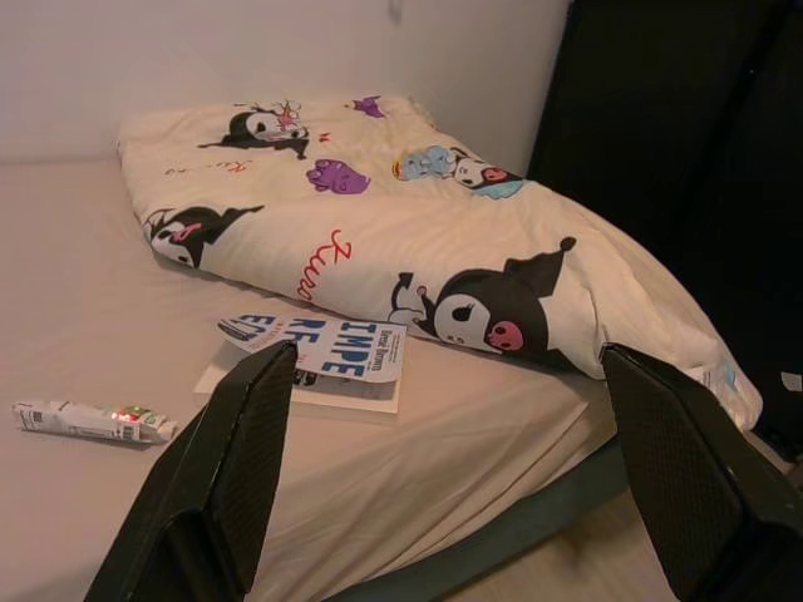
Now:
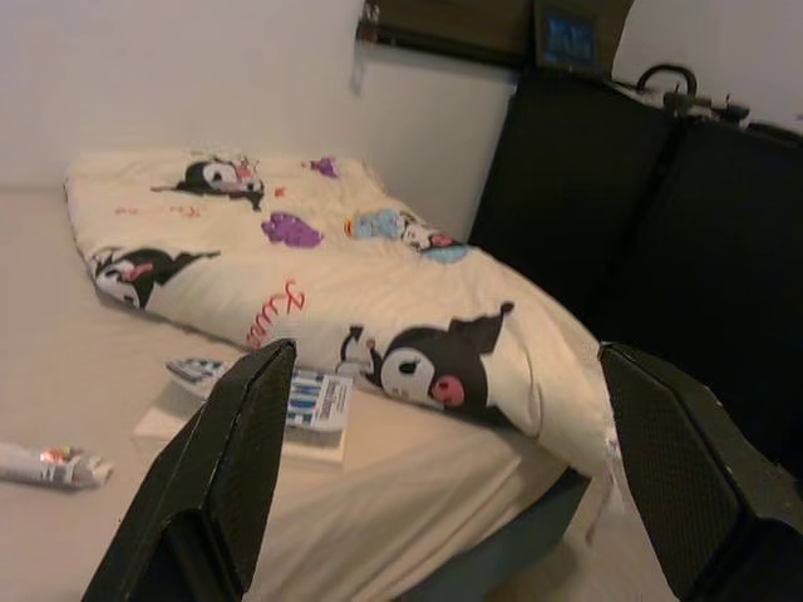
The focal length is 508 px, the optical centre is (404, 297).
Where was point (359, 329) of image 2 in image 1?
[409, 275]
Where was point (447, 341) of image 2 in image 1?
[502, 284]
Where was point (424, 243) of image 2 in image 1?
[477, 179]
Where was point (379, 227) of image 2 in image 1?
[429, 165]
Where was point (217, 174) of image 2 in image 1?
[261, 125]
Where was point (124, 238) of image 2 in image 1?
[174, 199]
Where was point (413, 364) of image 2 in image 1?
[467, 309]
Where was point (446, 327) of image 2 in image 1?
[500, 269]
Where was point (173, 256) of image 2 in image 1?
[221, 213]
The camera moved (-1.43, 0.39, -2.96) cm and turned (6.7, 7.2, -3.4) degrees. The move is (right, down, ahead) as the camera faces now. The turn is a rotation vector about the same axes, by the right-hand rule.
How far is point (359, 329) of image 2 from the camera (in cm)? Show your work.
Same point in image 1: (409, 275)
Lens distortion: small
Corrected for the turn = (409, 275) rotated by (-6.7, -7.2, 3.4) degrees = (344, 333)
Disparity in x = 344 - 359 = -15 px
Pixels from centre = 344 - 404 = -60 px
Depth = (focal length * move right - pixels from centre * move ahead) / disparity = (508 * (-1.43) - (-60) * (-2.96)) / (-15) = (-726.44 - 177.6) / (-15) = -904.04 / (-15) = 60.3 cm
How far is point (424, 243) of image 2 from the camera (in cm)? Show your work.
Same point in image 1: (477, 179)
Lens distortion: small
Corrected for the turn = (477, 179) rotated by (-6.7, -7.2, 3.4) degrees = (417, 244)
Disparity in x = 417 - 424 = -7 px, too small to triangulate
Depth: about 94.5 cm
